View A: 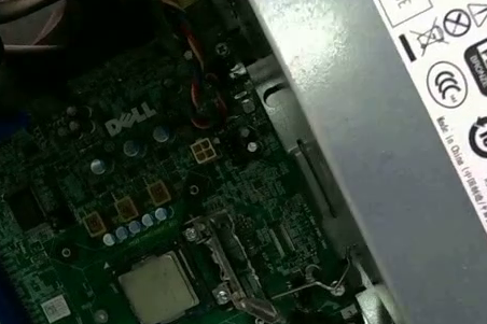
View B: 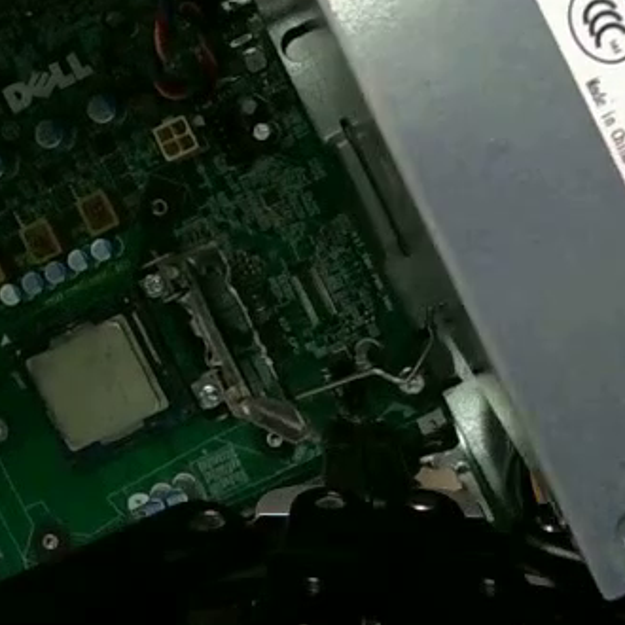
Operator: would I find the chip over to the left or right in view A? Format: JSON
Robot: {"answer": "left"}
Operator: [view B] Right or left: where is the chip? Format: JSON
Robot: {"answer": "left"}
